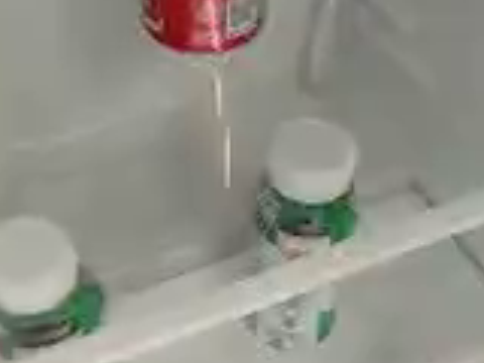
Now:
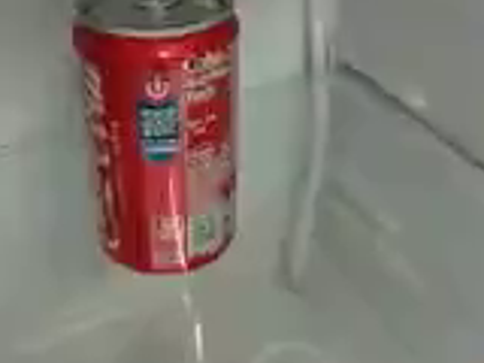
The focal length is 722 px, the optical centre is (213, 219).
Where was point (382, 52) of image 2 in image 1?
out of view
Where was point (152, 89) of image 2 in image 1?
out of view
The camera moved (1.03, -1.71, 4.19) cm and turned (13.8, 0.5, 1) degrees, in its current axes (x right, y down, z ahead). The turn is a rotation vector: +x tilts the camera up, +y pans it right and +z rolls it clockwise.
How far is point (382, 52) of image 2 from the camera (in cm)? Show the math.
In image 1: out of view, so can't triangulate
Depth by eye ≈ 38.9 cm
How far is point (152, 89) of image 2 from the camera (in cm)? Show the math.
In image 1: out of view, so can't triangulate
Depth by eye ≈ 23.3 cm
